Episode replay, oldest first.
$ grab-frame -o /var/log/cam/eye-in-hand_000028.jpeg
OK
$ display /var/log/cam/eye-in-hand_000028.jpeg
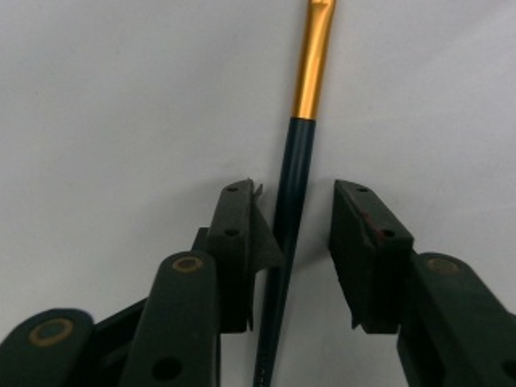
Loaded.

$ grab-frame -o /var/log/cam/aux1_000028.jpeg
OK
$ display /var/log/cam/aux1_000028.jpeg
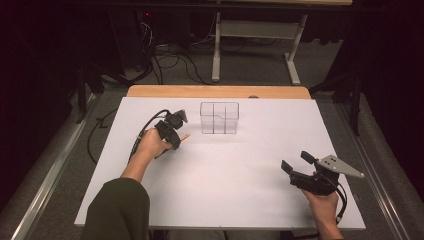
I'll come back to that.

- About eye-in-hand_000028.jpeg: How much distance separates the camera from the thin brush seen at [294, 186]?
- 104 millimeters
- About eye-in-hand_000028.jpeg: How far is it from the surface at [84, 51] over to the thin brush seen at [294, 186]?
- 75 millimeters
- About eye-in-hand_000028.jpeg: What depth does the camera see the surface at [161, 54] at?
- 103 millimeters
